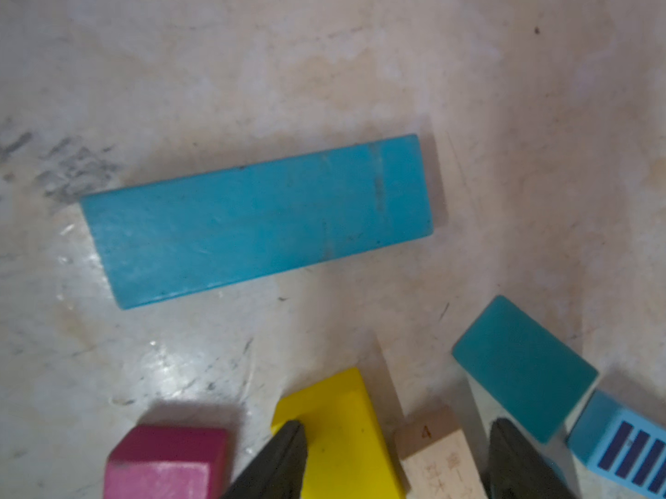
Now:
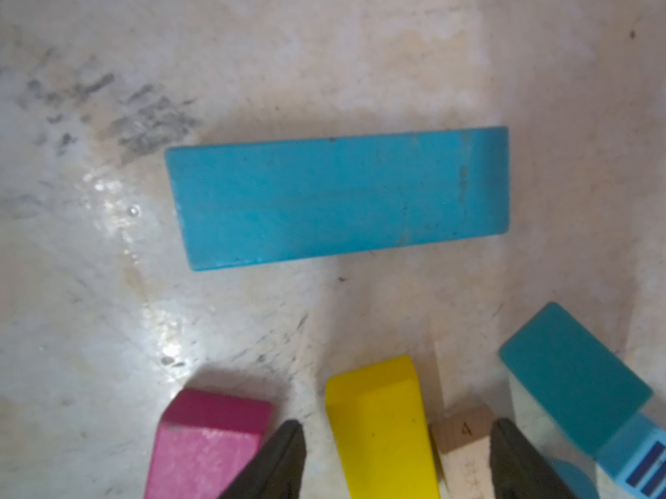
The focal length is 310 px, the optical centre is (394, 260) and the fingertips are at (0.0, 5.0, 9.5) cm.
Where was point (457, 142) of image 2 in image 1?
[367, 155]
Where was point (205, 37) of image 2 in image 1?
[116, 87]
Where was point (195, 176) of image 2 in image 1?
[112, 218]
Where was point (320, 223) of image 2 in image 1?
[242, 248]
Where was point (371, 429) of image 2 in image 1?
[321, 444]
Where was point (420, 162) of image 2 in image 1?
[333, 178]
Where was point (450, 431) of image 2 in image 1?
[411, 436]
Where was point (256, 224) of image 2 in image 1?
[179, 257]
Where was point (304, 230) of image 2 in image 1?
[227, 256]
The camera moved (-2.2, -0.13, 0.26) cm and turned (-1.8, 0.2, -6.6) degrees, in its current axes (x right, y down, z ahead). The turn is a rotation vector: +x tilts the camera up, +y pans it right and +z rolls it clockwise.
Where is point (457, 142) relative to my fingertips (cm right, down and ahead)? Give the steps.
In image 1: (367, 155)
Lens distortion: small
Without the rotation = (367, 155) rotated by (1.8, -0.2, 6.6) degrees = (379, 142)
Disparity in x = 379 - 457 = -78 px
Pixels from centre = 379 - 394 = -15 px
Depth = (focal length * move right - pixels from centre * move ahead) / disparity = (310 * (-2.2) - (-15) * 0.26) / (-78) = (-682 - (-3.9)) / (-78) = -678.1 / (-78) = 8.7 cm
Right of the camera ~ 1.8 cm
Down from the camera ~ -3.1 cm
From the fingertips = (right, down, depth) - fingertips = (1.8, -3.1, 8.7) - (0.0, 5.0, 9.5) = (1.8, -8.1, -0.8) cm
If I closed now, would that point be between the fingertips? no
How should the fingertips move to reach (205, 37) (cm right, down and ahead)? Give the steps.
In image 1: (116, 87)
Lens distortion: small
Without the rotation = (116, 87) rotated by (1.8, -0.2, 6.6) degrees = (131, 42)
Disparity in x = 131 - 205 = -74 px
Pixels from centre = 131 - 394 = -263 px
Depth = (focal length * move right - pixels from centre * move ahead) / disparity = (310 * (-2.2) - (-263) * 0.26) / (-74) = (-682 - (-68.38)) / (-74) = -613.62 / (-74) = 8.3 cm
Right of the camera ~ -5.1 cm
Down from the camera ~ -5.6 cm
From the fingertips = (right, down, depth) - fingertips = (-5.1, -5.6, 8.3) - (0.0, 5.0, 9.5) = (-5.1, -10.6, -1.2) cm
If I closed now, would that point be between the fingertips? no
